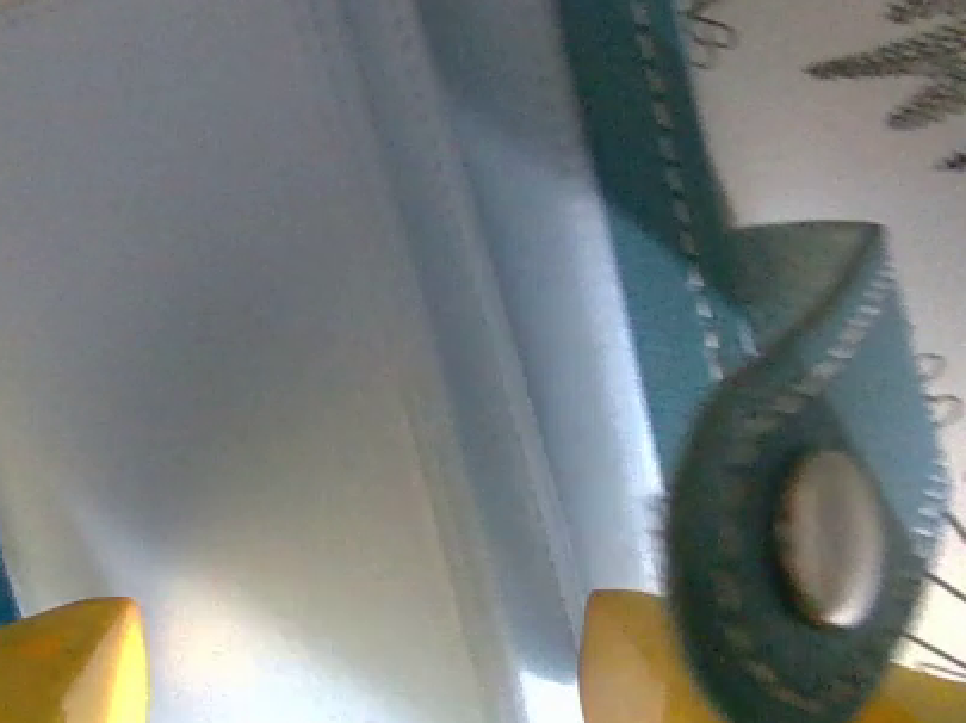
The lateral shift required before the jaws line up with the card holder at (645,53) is 0.025m to the right.
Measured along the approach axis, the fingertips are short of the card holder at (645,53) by 0.014m.
